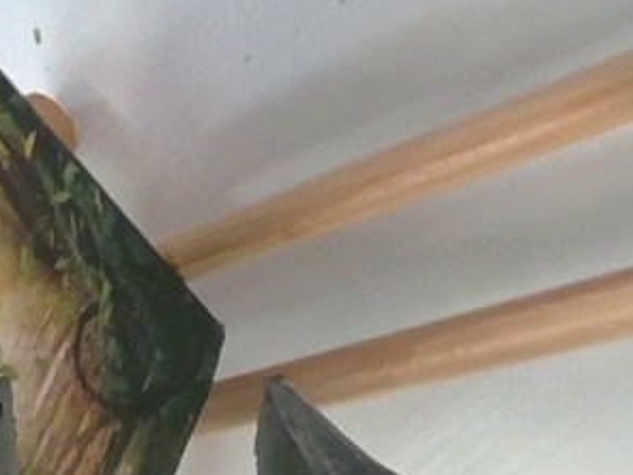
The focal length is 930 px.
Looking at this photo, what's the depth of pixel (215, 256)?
27.1 cm from the camera.
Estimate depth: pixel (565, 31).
That's 26.3 cm.
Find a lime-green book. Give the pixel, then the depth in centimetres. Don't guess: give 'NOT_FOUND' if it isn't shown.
NOT_FOUND
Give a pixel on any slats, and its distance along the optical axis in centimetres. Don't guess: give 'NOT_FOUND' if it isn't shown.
(627, 76), 21.8 cm
